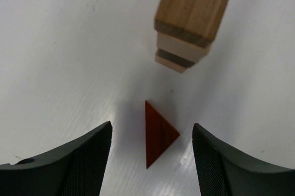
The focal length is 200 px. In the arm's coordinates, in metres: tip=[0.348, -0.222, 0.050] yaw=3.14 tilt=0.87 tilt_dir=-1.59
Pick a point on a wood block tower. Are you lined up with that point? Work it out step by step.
Wood block tower: pixel (192, 20)
Going straight down, the gripper lands at: (152, 121)
Offset right in the picture ≈ 0.020 m
Offset up in the picture ≈ 0.057 m
Picture right, in the arm's axes = (cos(yaw), sin(yaw)) = (cos(3.14), sin(3.14)) = (-1.000, 0.002)
Picture up, in the arm's axes = (-sin(yaw), cos(yaw)) = (-0.002, -1.000)
Move = offset right × picture right + offset up × picture up = 0.020 × (-1.000, 0.002) + 0.057 × (-0.002, -1.000) = (-0.020, -0.057) m
Target = tip + move = (0.348, -0.222) + (-0.020, -0.057) = (0.328, -0.279) m
Length of the move = √((-0.020)² + (-0.057)²) = 0.060 m
Lined up (within 0.02 m)? 0.060 ≥ 0.02, so no
